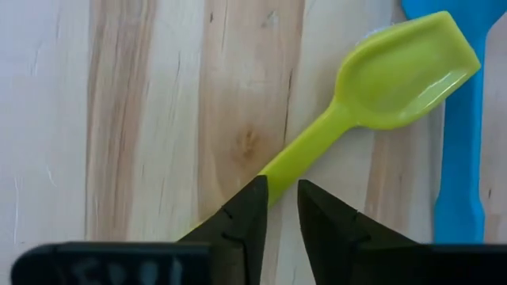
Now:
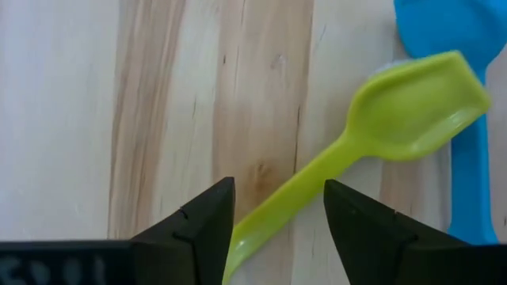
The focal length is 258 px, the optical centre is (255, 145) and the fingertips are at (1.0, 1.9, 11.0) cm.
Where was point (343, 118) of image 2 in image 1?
[333, 85]
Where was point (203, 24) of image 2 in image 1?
out of view
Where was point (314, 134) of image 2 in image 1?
[306, 100]
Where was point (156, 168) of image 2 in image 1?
[137, 132]
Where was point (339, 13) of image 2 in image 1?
out of view
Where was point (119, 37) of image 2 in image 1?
out of view
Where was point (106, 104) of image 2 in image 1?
[80, 59]
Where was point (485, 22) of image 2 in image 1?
out of view
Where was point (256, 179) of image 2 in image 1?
[244, 146]
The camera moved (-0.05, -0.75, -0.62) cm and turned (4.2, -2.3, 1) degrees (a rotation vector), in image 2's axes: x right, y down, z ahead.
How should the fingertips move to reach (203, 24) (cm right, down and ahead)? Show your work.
Match in image 1: out of view, so can't triangulate
Depth ≈ 11.8 cm
Right of the camera = (x - centre x) · depth / focal length = (203 - 255) · 11.8 / 258 = -2.4 cm
Down from the camera = (y - centre y) · depth / focal length = (24 - 145) · 11.8 / 258 = -5.5 cm
Offset = (right, down, depth) - fingertips = (-2.4, -5.5, 11.8) - (1.0, 1.9, 11.0) = (-3.4, -7.4, 0.8) cm
Between the fingers? no
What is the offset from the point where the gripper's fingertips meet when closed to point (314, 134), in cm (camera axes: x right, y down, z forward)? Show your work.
Match in image 1: (306, 100)
Lens distortion: small
Without the rotation = (306, 100) rotated by (-4.2, 2.3, -1) degrees = (316, 118)
Parallax in y = 118 - 134 = -16 px
Pixels from centre = 118 - 145 = -27 px
Depth = (focal length · move down - pixels from centre · move ahead) / parallax = (258 · (-0.75) - (-27) · (-0.62)) / (-16) = (-193.5 - 16.74) / (-16) = -210.24 / (-16) = 13.1 cm
Right of the camera = (x - centre x) · depth / focal length = (314 - 255) · 13.1 / 258 = 3.0 cm
Down from the camera = (y - centre y) · depth / focal length = (134 - 145) · 13.1 / 258 = -0.6 cm
Offset = (right, down, depth) - fingertips = (3.0, -0.6, 13.1) - (1.0, 1.9, 11.0) = (2.0, -2.5, 2.1) cm
Between the fingers? no
